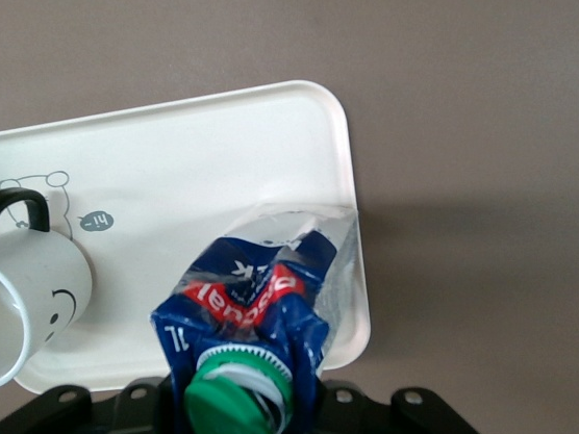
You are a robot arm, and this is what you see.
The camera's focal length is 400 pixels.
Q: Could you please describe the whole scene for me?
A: A white tray with a small cartoon drawing lies on a plain grey-brown surface. A white mug with a smiling face and a dark handle is on the left, and a crumpled clear plastic container with a blue and red label and a green cap is near the bottom centre. Black gripper parts are visible along the bottom edge.
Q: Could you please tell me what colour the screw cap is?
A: The screw cap is green.
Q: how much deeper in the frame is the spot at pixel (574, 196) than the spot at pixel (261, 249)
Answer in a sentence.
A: The spot at pixel (574, 196) is 13.2 cm farther back.
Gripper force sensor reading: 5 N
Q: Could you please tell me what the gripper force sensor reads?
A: It reads 5 N.
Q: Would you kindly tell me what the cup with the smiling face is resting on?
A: The cup is resting on a white tray.
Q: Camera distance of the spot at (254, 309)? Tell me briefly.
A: Close to 13.1 cm.
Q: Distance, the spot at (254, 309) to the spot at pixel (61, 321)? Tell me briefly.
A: Best guess: 20.0 cm.
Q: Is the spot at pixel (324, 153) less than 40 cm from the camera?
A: Yes.
